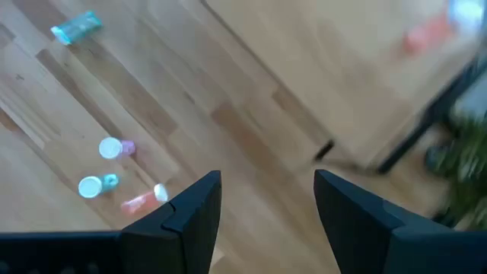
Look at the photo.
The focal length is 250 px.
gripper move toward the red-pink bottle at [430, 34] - right 18.2 cm, up 6.7 cm and forward 18.5 cm
